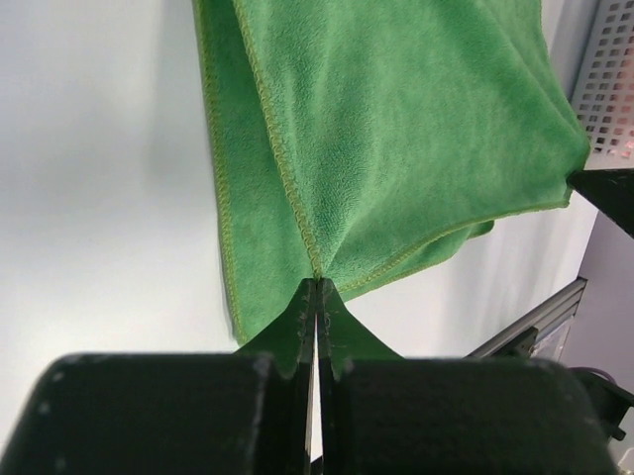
- Which object lies further away from the lens, the point at (460, 351) or the point at (172, 142)?
- the point at (460, 351)
- What is the distance between the camera and the point at (105, 261)? In cm, please. Roughly is fine.
- ~18 cm
- Estimate the camera's range to the point at (556, 157). In cm, please. Roughly is fine.
- ~32 cm
